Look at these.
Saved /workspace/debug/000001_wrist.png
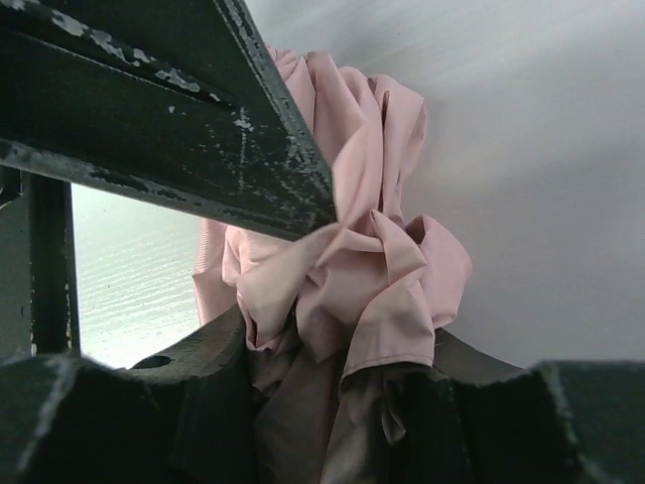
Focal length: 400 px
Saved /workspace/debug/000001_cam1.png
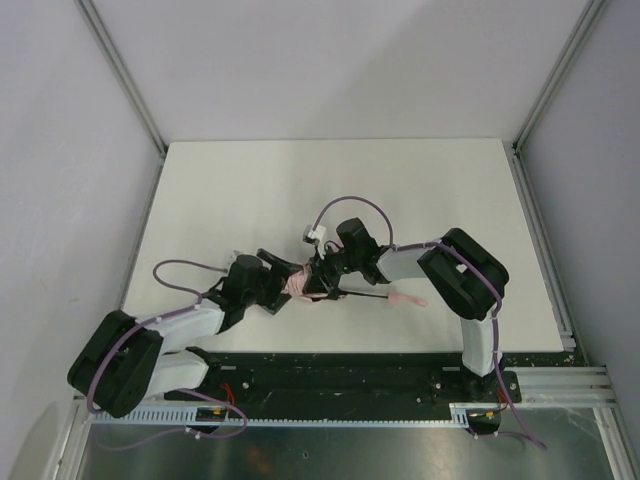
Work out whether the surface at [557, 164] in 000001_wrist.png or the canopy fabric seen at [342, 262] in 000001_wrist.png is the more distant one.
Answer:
The surface at [557, 164] in 000001_wrist.png.
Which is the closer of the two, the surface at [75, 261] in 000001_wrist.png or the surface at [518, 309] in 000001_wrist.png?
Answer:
The surface at [518, 309] in 000001_wrist.png.
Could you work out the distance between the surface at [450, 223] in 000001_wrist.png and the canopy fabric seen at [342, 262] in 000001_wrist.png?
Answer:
Around 7.9 cm.
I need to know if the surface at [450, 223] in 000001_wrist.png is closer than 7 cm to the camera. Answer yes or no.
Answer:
No.
